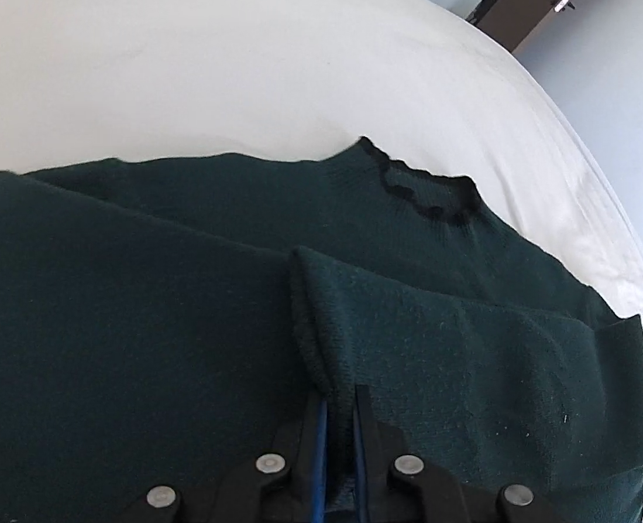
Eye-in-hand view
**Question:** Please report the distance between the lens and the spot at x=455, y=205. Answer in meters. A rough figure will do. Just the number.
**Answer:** 0.24

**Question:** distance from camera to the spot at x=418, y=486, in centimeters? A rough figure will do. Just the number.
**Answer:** 6

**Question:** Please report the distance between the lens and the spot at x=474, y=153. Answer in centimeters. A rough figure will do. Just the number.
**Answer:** 34

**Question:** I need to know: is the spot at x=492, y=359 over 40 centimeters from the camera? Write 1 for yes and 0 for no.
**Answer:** 0

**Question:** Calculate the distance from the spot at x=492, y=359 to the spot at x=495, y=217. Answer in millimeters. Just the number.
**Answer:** 128

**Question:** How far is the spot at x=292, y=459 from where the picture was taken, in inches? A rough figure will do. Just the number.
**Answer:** 3

